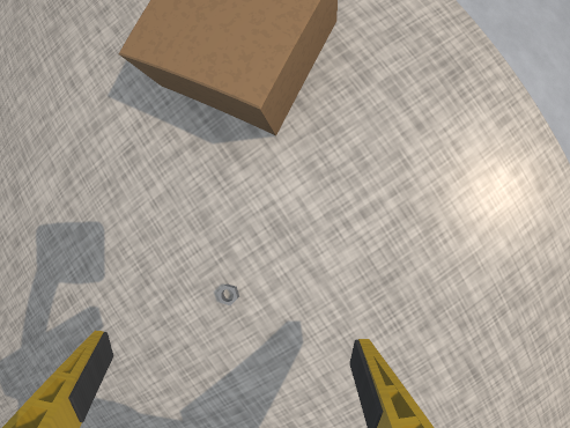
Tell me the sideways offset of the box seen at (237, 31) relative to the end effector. Right by 0.3 centimeters.
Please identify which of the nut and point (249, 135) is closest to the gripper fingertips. The nut.
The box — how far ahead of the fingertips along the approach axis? 4.7 centimeters.
